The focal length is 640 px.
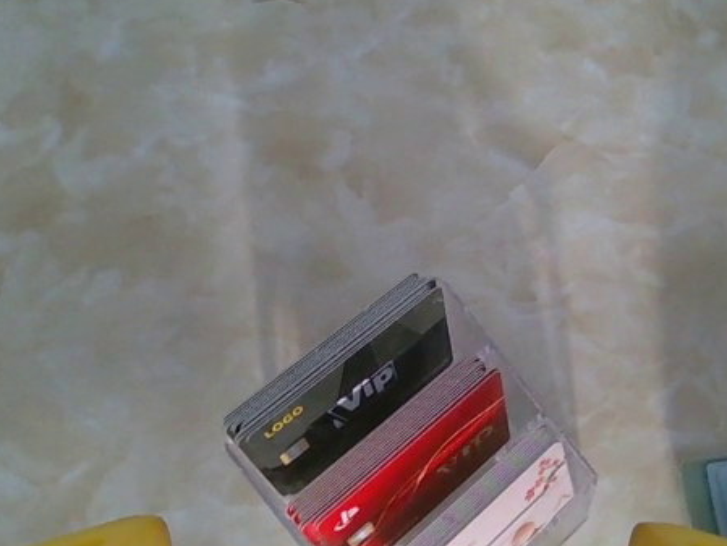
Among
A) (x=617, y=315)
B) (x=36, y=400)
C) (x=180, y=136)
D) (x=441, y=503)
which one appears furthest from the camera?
(x=180, y=136)

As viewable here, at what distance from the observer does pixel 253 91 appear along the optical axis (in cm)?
35.1

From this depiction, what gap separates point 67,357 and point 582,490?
0.238 m

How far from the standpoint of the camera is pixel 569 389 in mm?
296

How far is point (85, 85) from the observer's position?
34.7 centimetres

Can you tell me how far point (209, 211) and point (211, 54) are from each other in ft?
0.313

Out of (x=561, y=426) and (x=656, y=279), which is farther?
(x=656, y=279)

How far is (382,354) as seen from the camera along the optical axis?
0.227 m

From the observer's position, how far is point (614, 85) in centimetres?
36.6

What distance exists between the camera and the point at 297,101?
13.79 inches

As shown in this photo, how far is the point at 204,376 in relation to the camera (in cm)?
29.1

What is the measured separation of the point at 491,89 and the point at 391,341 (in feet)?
0.636

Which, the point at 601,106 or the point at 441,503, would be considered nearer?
the point at 441,503

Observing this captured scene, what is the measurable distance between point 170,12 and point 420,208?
0.591 ft

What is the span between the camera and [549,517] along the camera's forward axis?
247 mm

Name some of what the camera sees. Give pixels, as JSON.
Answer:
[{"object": "clear tray", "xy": [575, 517]}]

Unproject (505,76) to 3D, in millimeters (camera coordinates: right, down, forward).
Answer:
(81, -110, 364)

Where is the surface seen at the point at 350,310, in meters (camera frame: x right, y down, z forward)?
(-0.006, 0.018, 0.307)
